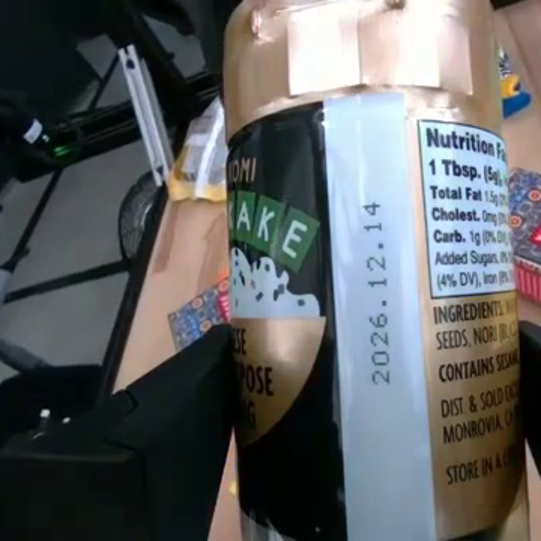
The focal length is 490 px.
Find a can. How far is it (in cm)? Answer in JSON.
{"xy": [374, 287], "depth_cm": 7.6}
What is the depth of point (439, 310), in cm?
7.7
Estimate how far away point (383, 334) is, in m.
0.075
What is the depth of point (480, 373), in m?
0.080
